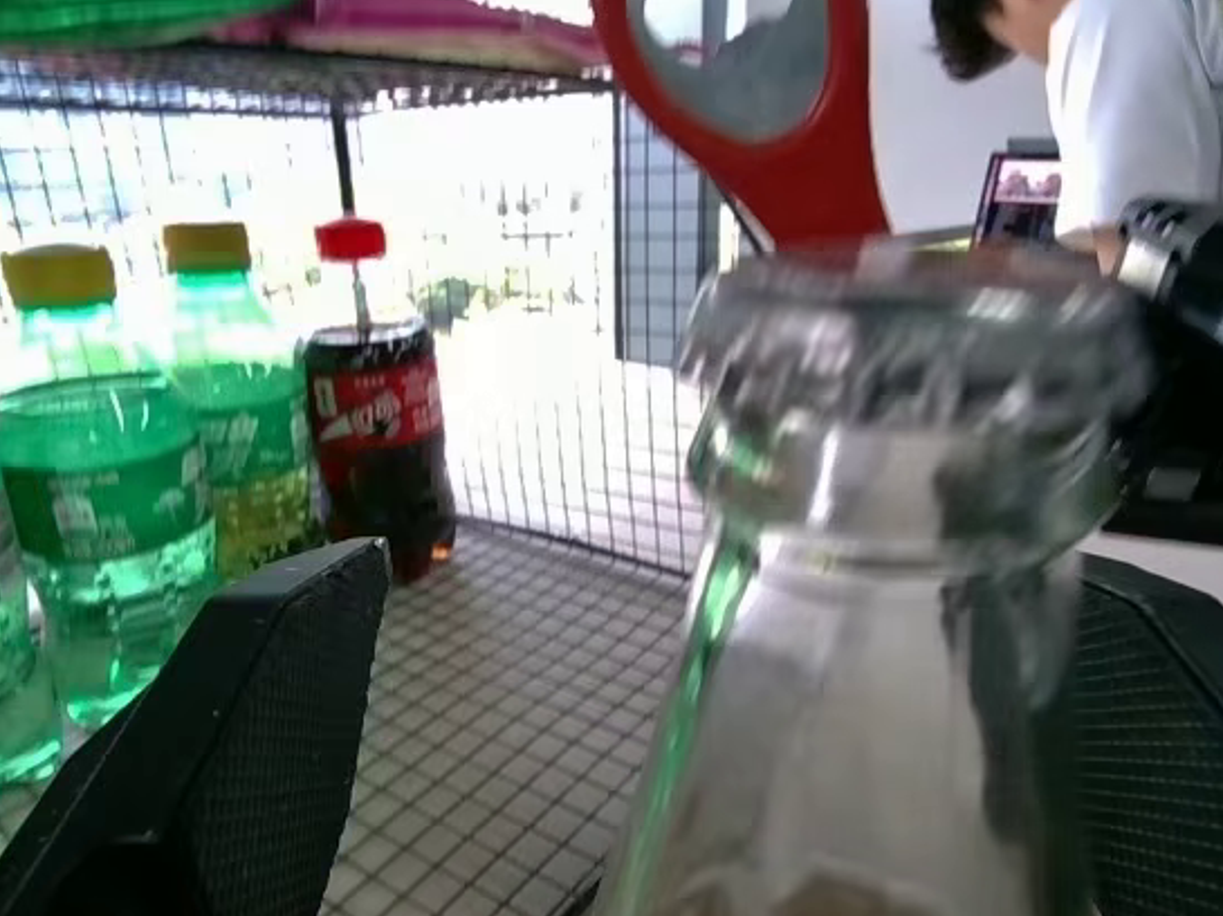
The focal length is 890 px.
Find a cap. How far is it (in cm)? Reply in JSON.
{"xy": [48, 277], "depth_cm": 25.9}
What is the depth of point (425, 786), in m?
0.276
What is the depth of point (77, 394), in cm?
26.9
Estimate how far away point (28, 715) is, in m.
0.273
